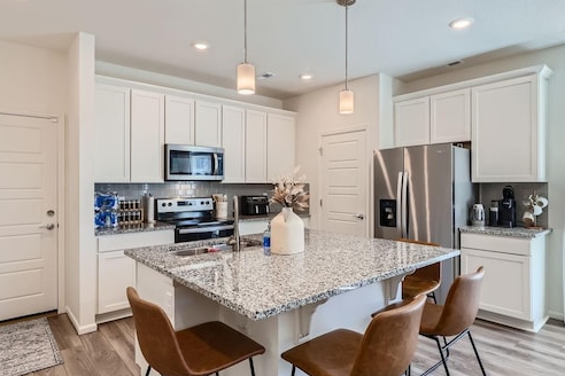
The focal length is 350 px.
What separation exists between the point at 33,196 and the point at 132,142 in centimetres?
105

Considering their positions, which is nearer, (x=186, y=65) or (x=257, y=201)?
(x=186, y=65)

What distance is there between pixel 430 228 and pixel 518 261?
2.56ft

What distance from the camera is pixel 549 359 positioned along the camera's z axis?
2687 millimetres

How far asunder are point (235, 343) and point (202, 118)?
307cm

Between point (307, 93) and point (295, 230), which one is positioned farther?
point (307, 93)

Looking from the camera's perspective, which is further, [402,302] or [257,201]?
[257,201]

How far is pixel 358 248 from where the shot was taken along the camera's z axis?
7.45 feet

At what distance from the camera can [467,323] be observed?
1.89 m

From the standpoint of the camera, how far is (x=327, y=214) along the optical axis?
4791 mm

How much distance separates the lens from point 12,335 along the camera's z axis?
9.90 feet

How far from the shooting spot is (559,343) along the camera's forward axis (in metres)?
2.95

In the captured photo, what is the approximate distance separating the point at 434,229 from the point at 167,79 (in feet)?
11.5

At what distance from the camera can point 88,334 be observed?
309 cm

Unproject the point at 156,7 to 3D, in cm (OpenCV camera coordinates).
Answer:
(-93, -135, 260)

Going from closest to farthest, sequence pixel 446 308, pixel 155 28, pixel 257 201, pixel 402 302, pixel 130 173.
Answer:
pixel 446 308 < pixel 402 302 < pixel 155 28 < pixel 130 173 < pixel 257 201

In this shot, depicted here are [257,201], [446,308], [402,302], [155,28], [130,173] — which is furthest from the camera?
[257,201]

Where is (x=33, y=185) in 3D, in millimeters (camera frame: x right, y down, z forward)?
(-2411, -29, 3410)

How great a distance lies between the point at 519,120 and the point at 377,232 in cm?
177

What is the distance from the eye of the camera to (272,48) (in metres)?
3.42

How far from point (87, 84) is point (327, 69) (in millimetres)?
2460

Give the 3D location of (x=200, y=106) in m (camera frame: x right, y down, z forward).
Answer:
(-0.98, -0.98, 4.19)

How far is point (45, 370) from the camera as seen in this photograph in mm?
2480
